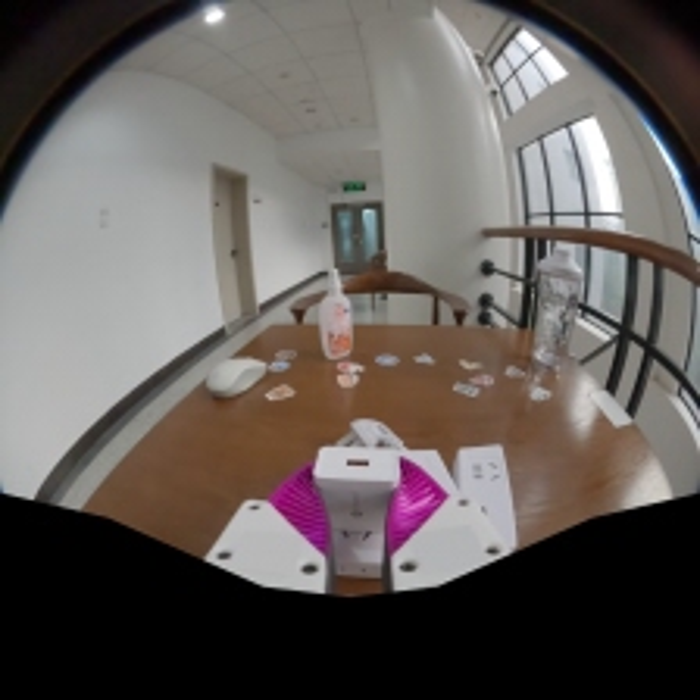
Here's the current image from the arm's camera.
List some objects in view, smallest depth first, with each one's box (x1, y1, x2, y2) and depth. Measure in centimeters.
- white power strip: [453, 444, 519, 550]; 17.8 cm
- clear plastic bottle: [534, 250, 584, 372]; 32.2 cm
- white computer mouse: [206, 356, 266, 397]; 35.6 cm
- small sticker: [266, 384, 297, 400]; 37.4 cm
- clear plastic bottle: [319, 269, 353, 359]; 43.1 cm
- wooden chair: [291, 269, 469, 325]; 109.4 cm

